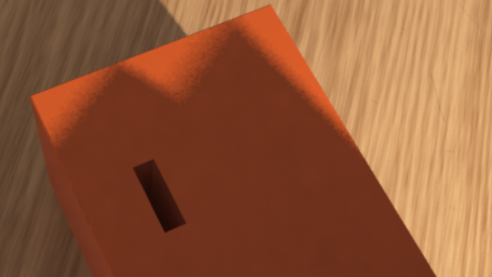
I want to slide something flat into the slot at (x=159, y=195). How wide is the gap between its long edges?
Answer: 7 mm
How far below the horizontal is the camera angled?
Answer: 64°
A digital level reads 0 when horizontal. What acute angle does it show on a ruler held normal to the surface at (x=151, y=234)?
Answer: 90°
